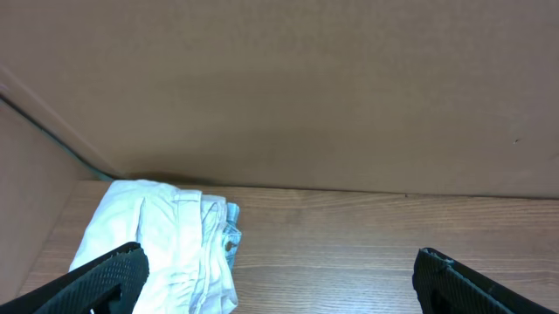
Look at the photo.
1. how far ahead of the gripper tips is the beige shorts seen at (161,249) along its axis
roughly 28.4 centimetres
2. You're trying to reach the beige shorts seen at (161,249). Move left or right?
left
